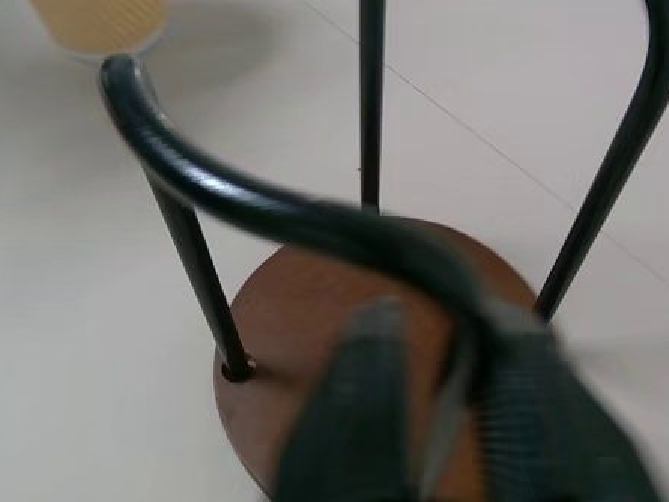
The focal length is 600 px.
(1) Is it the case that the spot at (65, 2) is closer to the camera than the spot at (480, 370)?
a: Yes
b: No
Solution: b
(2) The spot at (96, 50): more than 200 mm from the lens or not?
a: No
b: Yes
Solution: b
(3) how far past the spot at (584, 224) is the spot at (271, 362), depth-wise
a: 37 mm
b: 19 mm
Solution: a
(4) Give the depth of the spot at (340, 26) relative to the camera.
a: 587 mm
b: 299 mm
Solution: b
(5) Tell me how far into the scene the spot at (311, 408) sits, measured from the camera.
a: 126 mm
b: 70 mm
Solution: b
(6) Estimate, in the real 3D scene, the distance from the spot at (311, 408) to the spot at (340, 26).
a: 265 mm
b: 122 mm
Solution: a
